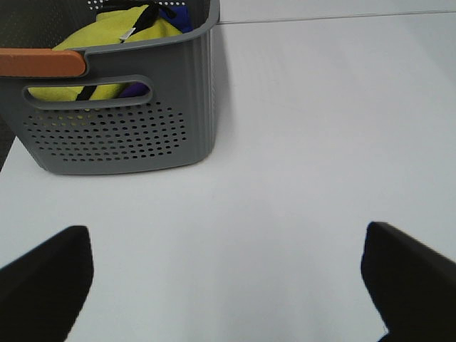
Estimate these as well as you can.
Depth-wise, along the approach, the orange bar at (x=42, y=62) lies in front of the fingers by 19.3 cm.
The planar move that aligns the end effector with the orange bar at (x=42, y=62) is 14.5 cm to the left and 4.1 cm up.
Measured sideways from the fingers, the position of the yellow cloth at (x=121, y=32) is 13.0 cm to the left.
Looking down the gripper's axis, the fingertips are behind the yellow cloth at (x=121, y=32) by 38.2 cm.
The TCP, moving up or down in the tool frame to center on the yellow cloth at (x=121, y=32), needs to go 5.9 cm up.
